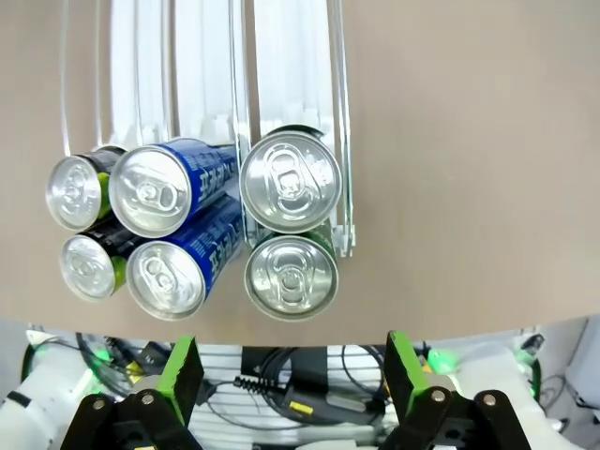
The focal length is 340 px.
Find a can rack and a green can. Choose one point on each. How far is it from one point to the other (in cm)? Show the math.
Can rack: pixel (242, 44), depth ≈ 26.9 cm
Green can: pixel (292, 276), depth ≈ 18.5 cm
Offset across the image ≈ 19.8 cm
Depth offset = 26.9 - 18.5 = 8.4 cm
Distance = √(offset across the image² + depth offset²) = √(19.8² + 8.4²) = 21.5 cm
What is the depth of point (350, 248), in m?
0.33
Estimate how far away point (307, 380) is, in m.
0.54
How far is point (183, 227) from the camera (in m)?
0.21
